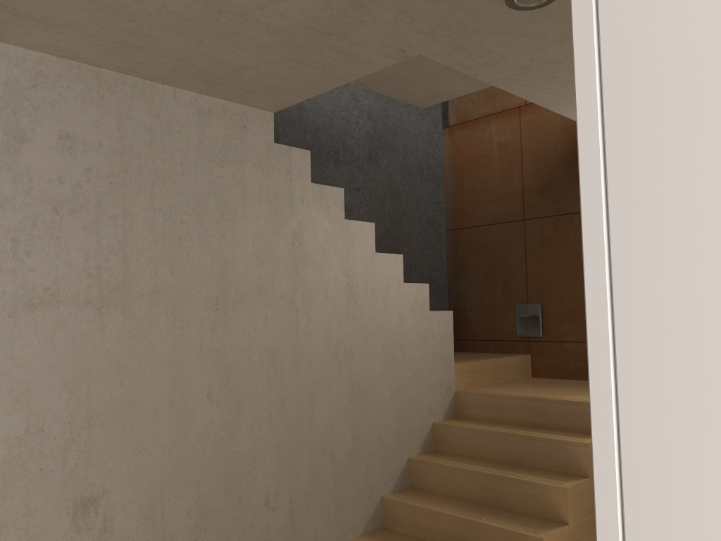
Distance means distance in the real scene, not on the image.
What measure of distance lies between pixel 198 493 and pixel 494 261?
3.20 metres

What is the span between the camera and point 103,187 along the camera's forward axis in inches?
104

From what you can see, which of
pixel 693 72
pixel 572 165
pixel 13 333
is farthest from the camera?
pixel 572 165

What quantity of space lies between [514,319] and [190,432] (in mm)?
3031

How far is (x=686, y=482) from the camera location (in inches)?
16.8

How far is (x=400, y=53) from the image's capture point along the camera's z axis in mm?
2574

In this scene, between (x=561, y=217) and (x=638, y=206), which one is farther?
(x=561, y=217)

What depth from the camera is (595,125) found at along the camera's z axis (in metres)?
0.48

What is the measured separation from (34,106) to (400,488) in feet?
9.29

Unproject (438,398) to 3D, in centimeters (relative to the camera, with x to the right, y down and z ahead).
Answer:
(51, 84, 411)

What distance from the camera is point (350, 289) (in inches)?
142

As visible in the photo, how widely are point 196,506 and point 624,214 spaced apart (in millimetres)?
2784

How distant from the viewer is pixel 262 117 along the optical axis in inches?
128

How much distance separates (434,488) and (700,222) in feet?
11.6

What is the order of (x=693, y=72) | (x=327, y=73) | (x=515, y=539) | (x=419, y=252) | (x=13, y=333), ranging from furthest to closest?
(x=419, y=252) > (x=515, y=539) > (x=327, y=73) > (x=13, y=333) > (x=693, y=72)

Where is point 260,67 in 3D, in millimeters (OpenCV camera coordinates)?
(-432, -874, 2686)

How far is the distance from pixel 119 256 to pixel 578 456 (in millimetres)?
2532

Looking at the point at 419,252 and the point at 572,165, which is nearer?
the point at 572,165

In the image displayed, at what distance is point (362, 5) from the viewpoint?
2.17 m

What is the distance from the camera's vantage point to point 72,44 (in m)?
2.43

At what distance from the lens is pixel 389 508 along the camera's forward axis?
363 centimetres

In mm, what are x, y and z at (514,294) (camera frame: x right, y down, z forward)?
(1251, 198, 5078)

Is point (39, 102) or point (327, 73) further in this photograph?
point (327, 73)
